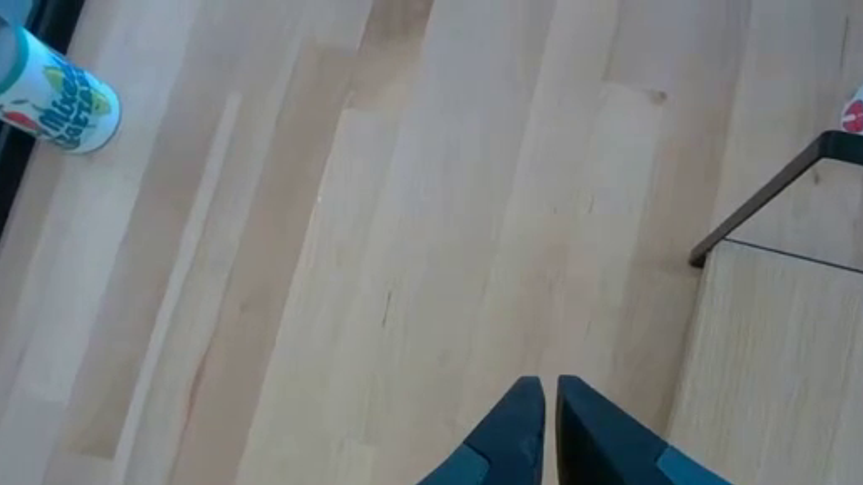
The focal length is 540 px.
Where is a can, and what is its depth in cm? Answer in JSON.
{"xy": [19, 81], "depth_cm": 35.0}
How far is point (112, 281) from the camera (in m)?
0.405
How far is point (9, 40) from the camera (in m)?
0.352
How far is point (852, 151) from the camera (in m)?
0.193
